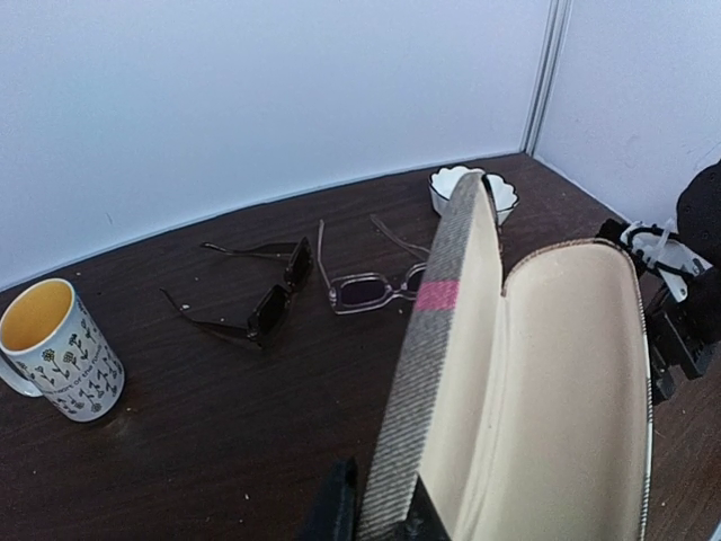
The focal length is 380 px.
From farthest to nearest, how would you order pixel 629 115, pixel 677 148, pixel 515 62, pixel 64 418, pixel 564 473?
pixel 515 62 > pixel 629 115 > pixel 677 148 > pixel 64 418 > pixel 564 473

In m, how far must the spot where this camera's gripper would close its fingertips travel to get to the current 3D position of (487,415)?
0.052

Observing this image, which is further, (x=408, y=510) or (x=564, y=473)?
(x=564, y=473)

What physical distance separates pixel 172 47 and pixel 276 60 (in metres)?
0.150

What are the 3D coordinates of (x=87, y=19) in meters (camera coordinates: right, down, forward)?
(-0.355, -0.328, 0.303)

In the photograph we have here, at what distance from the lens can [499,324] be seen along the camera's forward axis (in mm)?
150

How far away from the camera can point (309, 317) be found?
411 mm

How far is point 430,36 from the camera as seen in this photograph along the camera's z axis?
551 millimetres

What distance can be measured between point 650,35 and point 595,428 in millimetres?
757

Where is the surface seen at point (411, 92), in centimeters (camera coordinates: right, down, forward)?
(7.2, -33.1, 60.7)

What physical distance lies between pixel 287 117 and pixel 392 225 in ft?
0.764

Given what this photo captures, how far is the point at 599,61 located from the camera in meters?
0.586

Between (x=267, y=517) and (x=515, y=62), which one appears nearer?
(x=267, y=517)

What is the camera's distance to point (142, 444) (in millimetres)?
285

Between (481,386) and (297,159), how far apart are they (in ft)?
1.778

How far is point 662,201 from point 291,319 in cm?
70.3

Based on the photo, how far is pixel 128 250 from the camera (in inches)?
19.10

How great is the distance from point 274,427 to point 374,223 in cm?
33.0

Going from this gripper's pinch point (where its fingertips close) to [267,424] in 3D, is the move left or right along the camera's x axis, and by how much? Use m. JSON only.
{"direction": "left", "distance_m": 0.093}

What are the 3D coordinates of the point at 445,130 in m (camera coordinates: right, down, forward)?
(0.147, -0.296, 0.692)

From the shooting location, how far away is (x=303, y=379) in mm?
353

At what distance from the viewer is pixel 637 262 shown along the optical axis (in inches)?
9.90

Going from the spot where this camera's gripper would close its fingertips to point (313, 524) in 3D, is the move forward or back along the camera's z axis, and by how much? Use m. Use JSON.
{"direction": "back", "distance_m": 0.030}

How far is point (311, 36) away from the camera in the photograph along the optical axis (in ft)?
1.541

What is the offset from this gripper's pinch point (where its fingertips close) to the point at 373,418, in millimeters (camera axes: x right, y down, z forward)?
(2, 70, 233)

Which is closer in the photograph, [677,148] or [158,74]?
[158,74]

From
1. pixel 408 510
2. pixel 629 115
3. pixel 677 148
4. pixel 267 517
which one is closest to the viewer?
pixel 408 510
